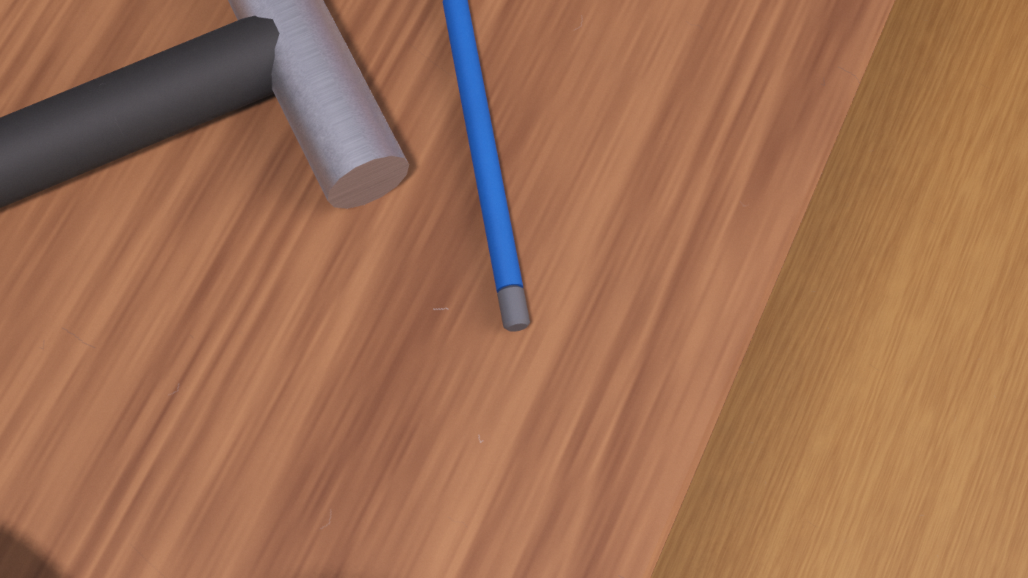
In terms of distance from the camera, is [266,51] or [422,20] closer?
[266,51]

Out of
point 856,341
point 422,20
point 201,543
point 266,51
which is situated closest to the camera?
point 201,543

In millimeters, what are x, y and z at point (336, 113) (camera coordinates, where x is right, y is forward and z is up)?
(-53, 481, 52)

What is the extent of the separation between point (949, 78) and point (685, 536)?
523 mm

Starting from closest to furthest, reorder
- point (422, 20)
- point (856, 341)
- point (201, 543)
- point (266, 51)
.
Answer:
point (201, 543)
point (266, 51)
point (422, 20)
point (856, 341)

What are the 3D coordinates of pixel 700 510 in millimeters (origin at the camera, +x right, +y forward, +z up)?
(160, 1389, -191)

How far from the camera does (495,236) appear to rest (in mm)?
487

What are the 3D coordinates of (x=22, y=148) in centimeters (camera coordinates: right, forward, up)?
(-14.5, 47.8, 4.2)

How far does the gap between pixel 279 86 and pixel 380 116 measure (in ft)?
0.11

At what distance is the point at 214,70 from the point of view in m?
0.49

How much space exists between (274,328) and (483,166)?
0.08 m

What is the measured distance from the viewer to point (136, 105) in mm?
485

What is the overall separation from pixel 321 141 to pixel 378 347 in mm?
64

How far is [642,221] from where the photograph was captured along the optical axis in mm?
497

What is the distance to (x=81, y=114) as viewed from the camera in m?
0.48

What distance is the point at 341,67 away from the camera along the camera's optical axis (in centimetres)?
48.9

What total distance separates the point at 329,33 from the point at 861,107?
1.12 meters

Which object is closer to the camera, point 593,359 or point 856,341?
point 593,359

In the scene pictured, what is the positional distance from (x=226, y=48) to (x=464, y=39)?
0.07 metres

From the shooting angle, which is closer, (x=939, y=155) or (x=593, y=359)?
(x=593, y=359)

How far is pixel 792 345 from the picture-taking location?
1447 mm

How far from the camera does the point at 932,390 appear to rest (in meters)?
1.43

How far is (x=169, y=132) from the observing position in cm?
49.4
